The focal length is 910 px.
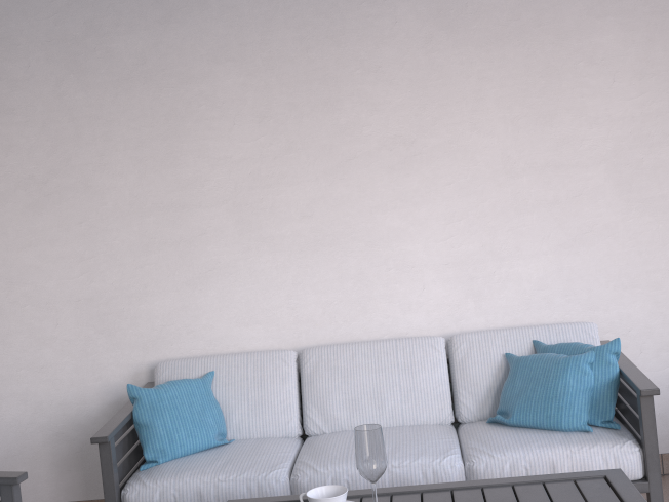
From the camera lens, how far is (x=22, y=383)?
4.44 meters

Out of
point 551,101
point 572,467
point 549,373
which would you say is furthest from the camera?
point 551,101

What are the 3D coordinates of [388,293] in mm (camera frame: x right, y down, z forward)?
(252, 196, 4269)

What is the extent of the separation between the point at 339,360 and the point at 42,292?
4.90 ft

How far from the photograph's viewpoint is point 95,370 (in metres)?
4.40

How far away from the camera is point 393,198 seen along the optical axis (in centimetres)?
425

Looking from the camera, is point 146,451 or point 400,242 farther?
point 400,242

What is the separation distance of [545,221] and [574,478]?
161cm

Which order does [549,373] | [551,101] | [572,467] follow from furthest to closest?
[551,101] → [549,373] → [572,467]

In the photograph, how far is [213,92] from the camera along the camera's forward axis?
4281 mm

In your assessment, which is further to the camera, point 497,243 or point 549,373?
point 497,243

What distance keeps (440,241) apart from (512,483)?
1.58 m

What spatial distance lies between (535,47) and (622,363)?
1.48 meters

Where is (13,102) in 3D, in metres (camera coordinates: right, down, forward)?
(-1.54, -0.72, 4.36)

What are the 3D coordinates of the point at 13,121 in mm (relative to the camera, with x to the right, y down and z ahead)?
(-1543, -623, 4366)

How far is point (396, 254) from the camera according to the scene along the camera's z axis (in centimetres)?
426

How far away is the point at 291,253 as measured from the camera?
4296mm

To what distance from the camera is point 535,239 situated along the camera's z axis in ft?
13.8

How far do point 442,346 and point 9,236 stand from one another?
7.01ft

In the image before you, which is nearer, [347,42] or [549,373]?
[549,373]

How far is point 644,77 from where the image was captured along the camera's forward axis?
4122 mm

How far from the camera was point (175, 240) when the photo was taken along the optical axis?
4.34 m

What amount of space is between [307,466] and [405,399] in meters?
0.62
